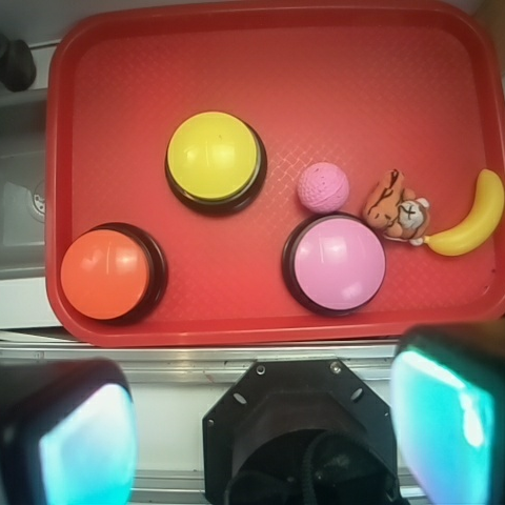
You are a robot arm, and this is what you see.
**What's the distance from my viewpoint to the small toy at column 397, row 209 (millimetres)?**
274 millimetres

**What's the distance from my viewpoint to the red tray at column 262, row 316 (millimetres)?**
296 millimetres

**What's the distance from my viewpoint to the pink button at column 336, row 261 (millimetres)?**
267 millimetres

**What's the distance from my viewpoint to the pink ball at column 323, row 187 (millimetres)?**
267 millimetres

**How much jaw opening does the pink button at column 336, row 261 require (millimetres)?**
71 millimetres

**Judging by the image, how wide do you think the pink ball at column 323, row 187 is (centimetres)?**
4.1 centimetres

